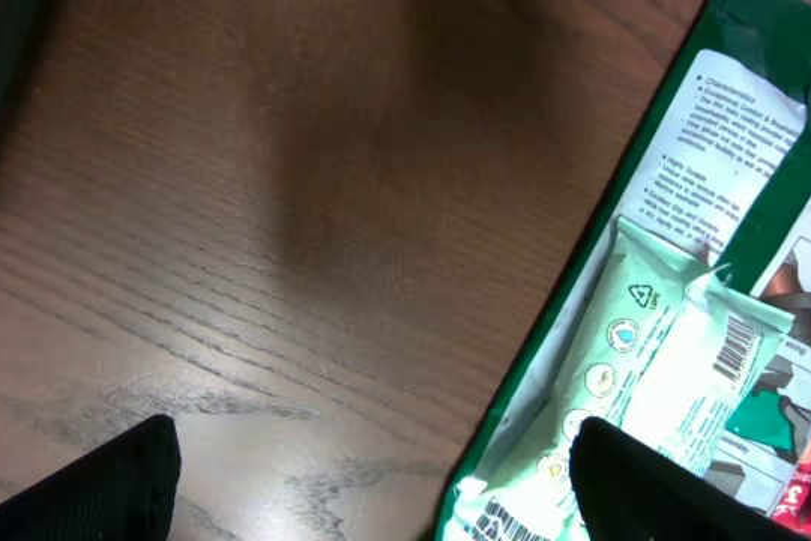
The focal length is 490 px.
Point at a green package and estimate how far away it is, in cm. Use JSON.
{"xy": [730, 179], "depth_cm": 19.7}
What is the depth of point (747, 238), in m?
0.201
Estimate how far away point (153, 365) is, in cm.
19.6
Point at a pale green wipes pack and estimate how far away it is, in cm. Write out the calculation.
Pixel: (676, 337)
Edge pixels: (561, 365), (714, 450)
Apparent size = √((714 − 561)² + (450 − 365)²) = 175 px
Actual size ≈ 7.0 cm
Depth = focal length × actual size / apparent size = 490 × 7.0 / 175 = 19.6 cm
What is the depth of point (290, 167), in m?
0.192
